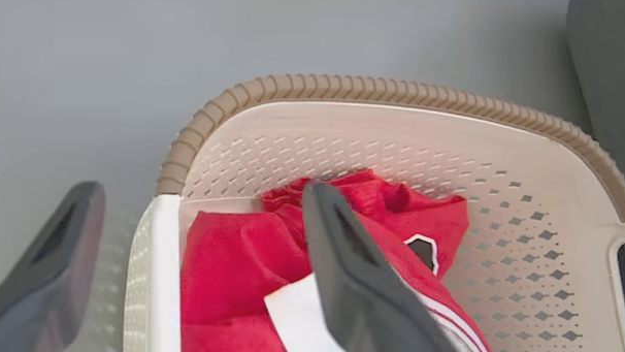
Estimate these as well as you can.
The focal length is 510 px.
### Say whether pixel [46, 188] sits closer to the lens than pixel [128, 75] does. Return JSON.
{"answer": true}

### How far from the camera would you say pixel [286, 11] is in millimetres? Return JSON.
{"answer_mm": 433}

### does the camera sit more than 200 millimetres from pixel [466, 156]
Return JSON.
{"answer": true}

### So how far away from us is pixel [511, 30] in this picture in millimetres? Return JSON.
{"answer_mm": 594}

### Estimate the real-world distance between pixel [466, 156] and pixel [128, 75]. (Unit: millimetres) Return JSON.
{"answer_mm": 223}

### What's the range from the camera to pixel [555, 157] in millimetres? Return JSON.
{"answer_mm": 319}

